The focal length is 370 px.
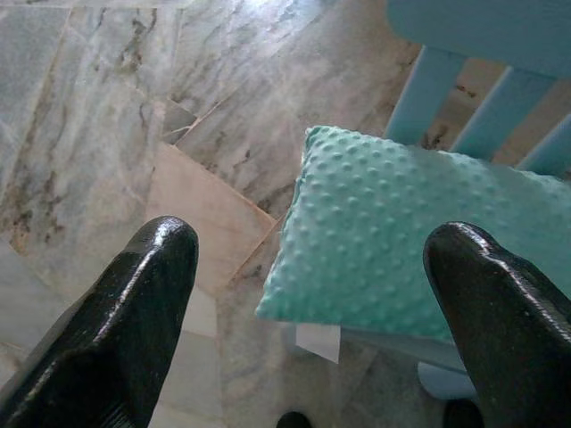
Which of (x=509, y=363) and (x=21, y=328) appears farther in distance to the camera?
(x=21, y=328)

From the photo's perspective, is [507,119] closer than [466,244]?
No

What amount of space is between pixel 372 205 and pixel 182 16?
0.936 metres

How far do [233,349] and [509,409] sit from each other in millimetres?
667

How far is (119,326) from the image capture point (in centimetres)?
6.1

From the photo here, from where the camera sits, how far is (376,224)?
0.378 m

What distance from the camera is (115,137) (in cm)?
85.2

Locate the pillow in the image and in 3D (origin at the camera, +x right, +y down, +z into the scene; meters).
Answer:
[401, 241], at (0.116, 0.026, 0.372)

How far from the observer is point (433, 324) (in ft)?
1.190

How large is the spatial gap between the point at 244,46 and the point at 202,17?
166 mm

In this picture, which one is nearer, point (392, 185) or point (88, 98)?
point (392, 185)

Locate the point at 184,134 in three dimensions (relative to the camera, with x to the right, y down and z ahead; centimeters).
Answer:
(-25.3, -19.8, 86.4)

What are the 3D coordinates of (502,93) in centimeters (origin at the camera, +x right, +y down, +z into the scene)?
(23.4, -13.6, 39.2)

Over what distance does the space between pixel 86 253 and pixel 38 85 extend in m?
0.490

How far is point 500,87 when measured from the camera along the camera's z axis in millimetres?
391

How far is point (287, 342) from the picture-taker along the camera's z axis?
69.1 centimetres

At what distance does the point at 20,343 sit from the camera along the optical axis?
2.199 ft

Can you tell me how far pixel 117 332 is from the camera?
0.197 ft
